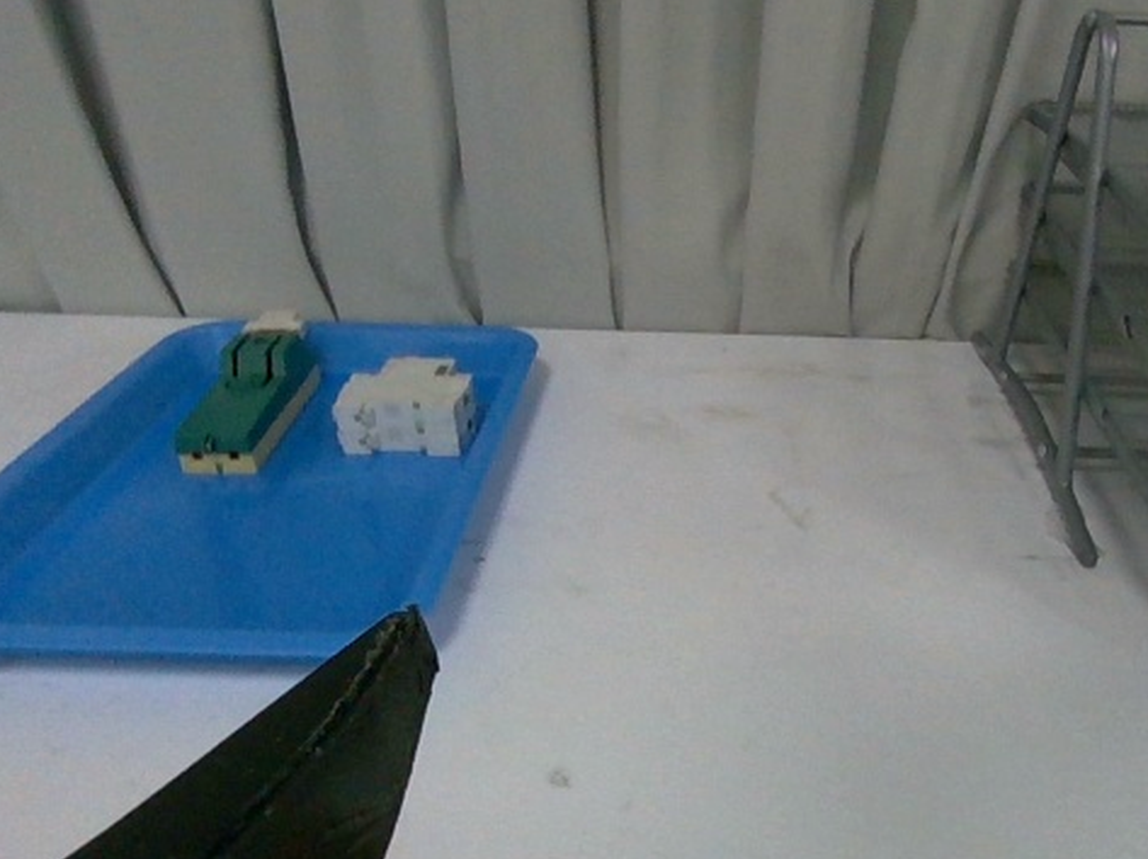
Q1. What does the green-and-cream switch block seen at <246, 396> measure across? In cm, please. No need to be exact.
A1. 6 centimeters

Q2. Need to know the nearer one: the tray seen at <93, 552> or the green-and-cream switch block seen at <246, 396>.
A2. the tray

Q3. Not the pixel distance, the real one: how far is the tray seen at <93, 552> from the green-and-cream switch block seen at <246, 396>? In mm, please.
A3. 131 millimeters

